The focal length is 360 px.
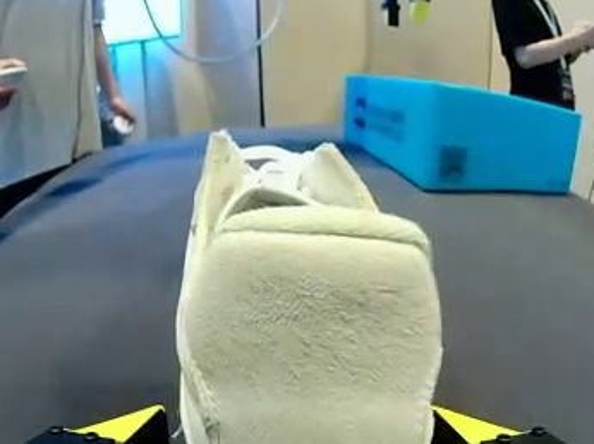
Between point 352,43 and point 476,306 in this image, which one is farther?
point 352,43

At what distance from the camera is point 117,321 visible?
21.8cm

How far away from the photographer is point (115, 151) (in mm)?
823

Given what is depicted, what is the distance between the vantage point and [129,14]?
1531mm

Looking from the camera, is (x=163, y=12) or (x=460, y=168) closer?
(x=460, y=168)

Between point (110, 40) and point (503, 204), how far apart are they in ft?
6.377

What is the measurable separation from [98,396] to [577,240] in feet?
1.544

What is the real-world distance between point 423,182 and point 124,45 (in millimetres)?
1865

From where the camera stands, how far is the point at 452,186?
17.66 inches

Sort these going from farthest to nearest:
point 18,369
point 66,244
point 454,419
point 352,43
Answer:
point 352,43 → point 66,244 → point 18,369 → point 454,419

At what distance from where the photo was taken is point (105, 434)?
0.254 ft

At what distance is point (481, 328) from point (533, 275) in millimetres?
104

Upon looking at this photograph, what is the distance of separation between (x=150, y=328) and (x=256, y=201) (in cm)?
14.1

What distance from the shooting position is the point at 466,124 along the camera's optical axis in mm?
416

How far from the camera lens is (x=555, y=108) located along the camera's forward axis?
425 mm

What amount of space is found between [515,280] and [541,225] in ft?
0.529

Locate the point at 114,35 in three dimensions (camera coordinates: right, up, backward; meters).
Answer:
(-0.942, 1.030, -1.554)

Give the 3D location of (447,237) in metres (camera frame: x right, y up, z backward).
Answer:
(0.143, -0.011, -0.325)

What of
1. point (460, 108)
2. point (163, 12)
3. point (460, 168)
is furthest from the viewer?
point (163, 12)

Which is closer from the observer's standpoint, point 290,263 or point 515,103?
point 290,263

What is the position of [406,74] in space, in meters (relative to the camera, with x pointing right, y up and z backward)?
(0.654, 0.927, -2.029)

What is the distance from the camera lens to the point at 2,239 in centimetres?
37.0

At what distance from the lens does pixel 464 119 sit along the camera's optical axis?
0.413 m
